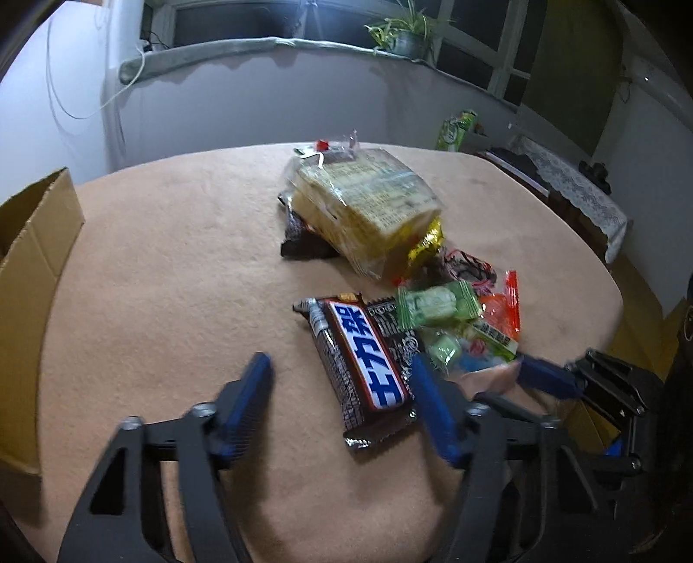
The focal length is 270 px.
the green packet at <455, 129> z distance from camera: 31 inches.
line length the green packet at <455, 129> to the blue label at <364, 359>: 39 inches.
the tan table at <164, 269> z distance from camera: 6 inches.
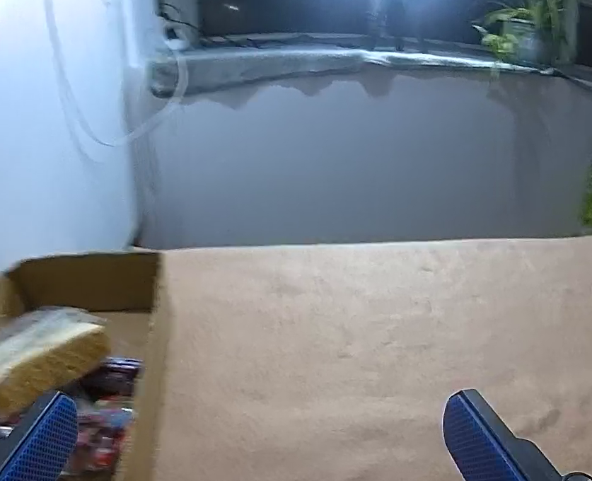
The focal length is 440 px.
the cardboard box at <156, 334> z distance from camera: 11 inches.
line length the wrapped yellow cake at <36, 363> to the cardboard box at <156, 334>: 3 inches.
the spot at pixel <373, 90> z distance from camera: 33 inches.
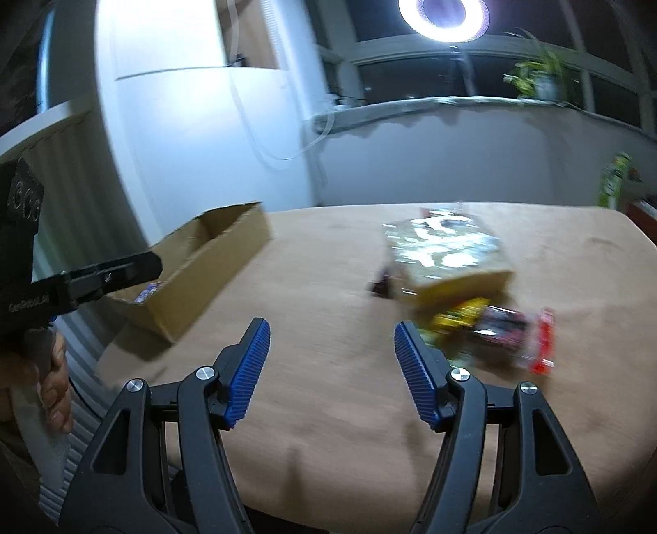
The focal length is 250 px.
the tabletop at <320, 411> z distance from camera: 6 inches.
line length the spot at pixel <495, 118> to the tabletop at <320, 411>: 33 inches.
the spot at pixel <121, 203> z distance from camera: 13 inches.
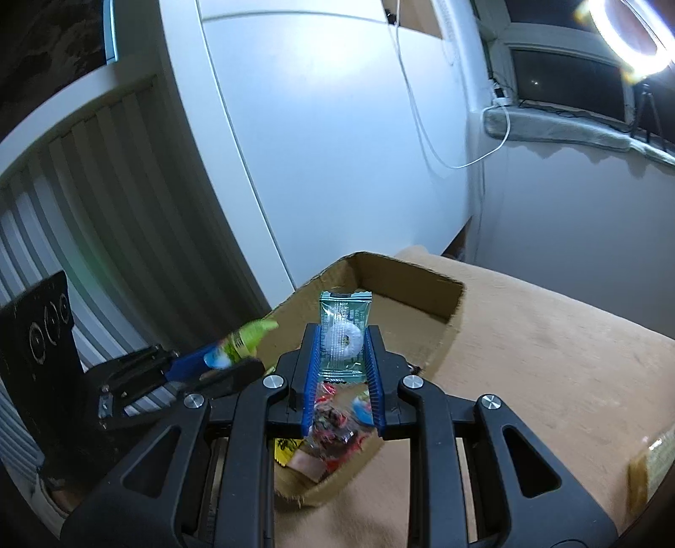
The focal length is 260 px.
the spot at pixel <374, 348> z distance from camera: 4 inches.
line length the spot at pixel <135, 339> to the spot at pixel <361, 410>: 13 inches.
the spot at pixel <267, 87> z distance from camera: 8 inches.
